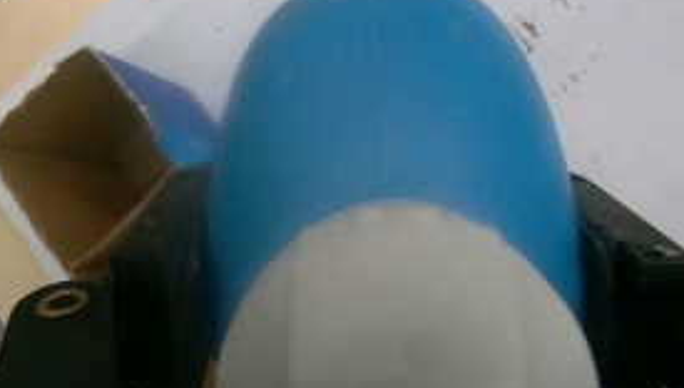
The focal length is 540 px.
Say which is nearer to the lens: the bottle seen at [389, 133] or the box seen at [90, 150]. Pretty sure it's the bottle.
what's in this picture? a close-up of a rounded blue and white object, maybe a bottle, between black gripper parts, with an open cardboard box on a pale surface behind it.
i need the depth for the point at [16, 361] Its depth is about 6 centimetres.
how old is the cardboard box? i can't tell its age from the photo.
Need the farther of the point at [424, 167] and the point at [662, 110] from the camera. I'd go with the point at [662, 110].
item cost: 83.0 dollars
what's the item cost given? 83.0 dollars
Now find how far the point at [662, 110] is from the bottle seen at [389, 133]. roughly 45 centimetres
